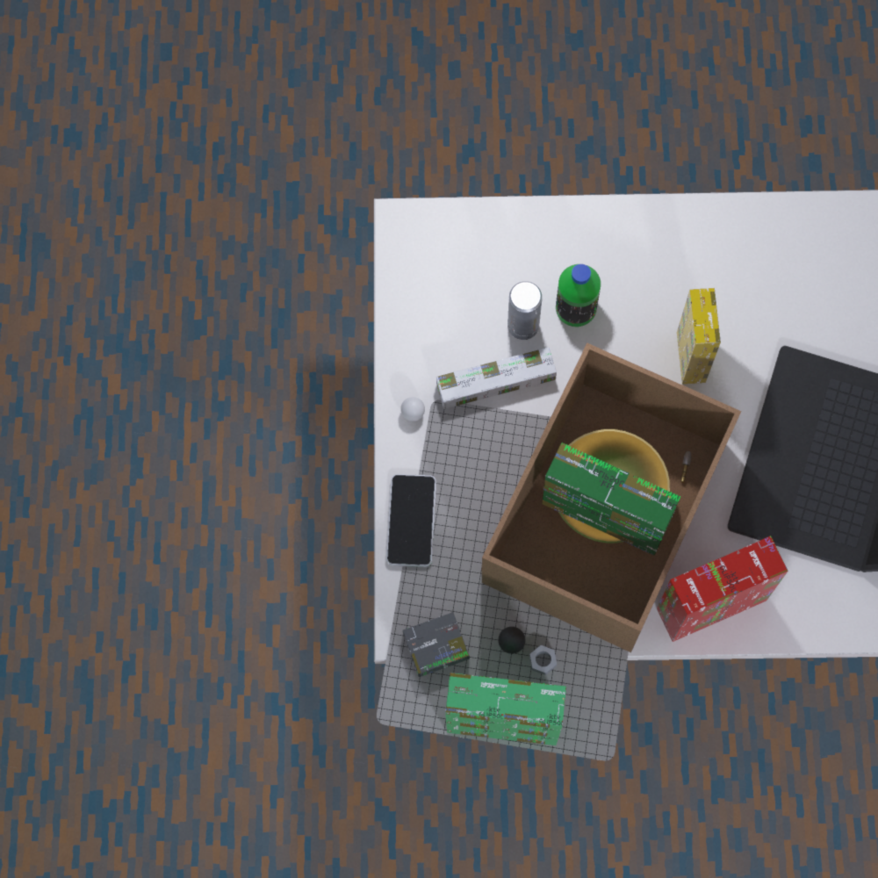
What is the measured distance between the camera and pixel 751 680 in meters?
3.537

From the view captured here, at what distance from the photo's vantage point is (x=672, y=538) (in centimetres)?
290.1

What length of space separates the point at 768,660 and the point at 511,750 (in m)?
0.533

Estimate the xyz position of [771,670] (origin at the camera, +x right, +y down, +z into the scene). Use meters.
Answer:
(0.648, 0.451, 3.543)

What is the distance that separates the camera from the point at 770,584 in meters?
2.723

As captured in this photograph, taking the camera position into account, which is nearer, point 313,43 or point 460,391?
point 460,391

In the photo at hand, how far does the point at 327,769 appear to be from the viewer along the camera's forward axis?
350.0cm

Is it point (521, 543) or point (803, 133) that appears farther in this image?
point (803, 133)

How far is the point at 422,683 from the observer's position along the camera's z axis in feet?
9.322

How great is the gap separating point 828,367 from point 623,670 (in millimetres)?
607

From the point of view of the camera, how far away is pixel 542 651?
283.8 centimetres

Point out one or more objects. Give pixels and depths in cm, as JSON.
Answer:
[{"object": "can", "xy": [524, 310], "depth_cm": 288.5}]

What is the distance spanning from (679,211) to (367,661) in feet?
3.608

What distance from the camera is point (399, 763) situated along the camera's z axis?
3501 millimetres

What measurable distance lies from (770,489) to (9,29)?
207.4 centimetres

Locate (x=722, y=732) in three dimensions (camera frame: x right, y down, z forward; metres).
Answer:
(0.546, 0.567, 3.508)

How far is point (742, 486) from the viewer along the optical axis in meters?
2.917

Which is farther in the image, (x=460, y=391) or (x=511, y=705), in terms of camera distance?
(x=460, y=391)
